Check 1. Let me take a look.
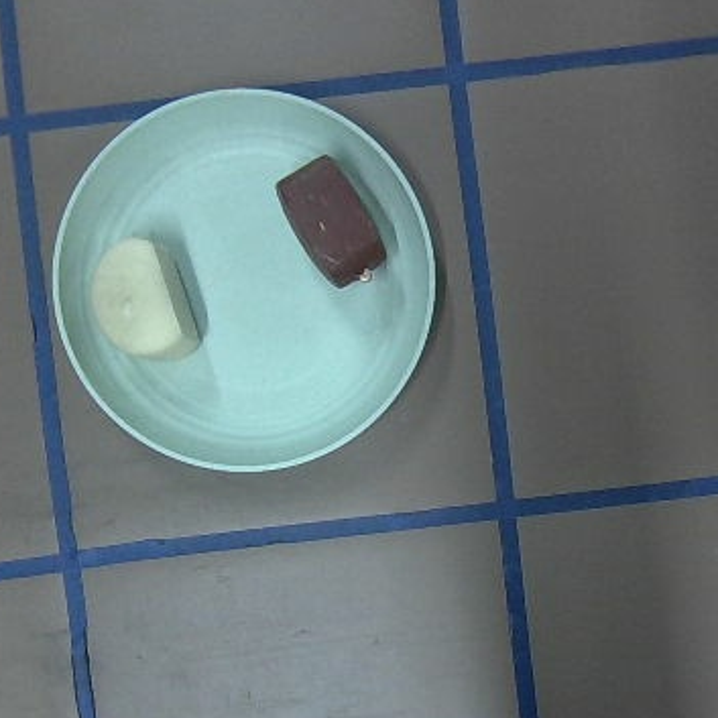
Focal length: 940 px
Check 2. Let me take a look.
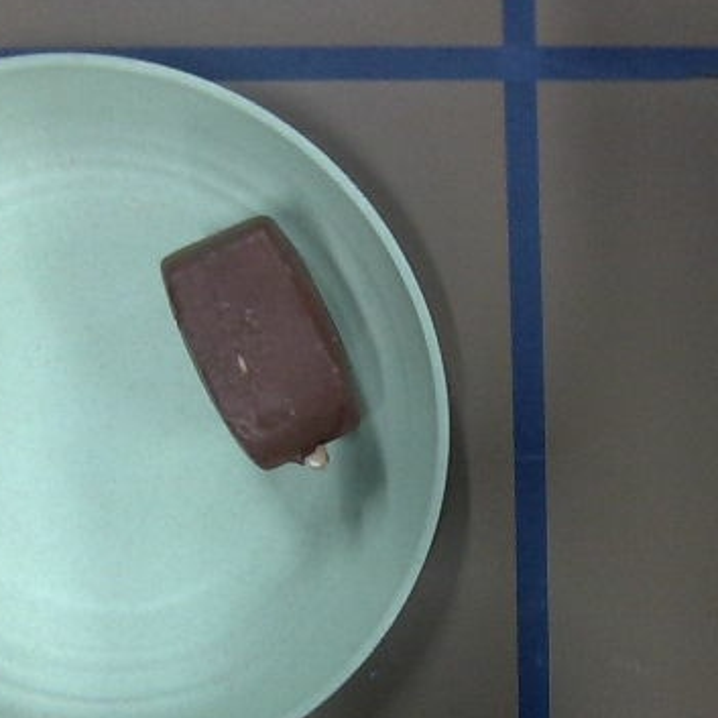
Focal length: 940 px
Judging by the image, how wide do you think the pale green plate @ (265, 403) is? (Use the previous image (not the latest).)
7.8 in.
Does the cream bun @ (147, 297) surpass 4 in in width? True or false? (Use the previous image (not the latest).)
False.
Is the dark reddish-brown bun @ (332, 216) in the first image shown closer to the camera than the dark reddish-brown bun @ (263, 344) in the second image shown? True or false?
False.
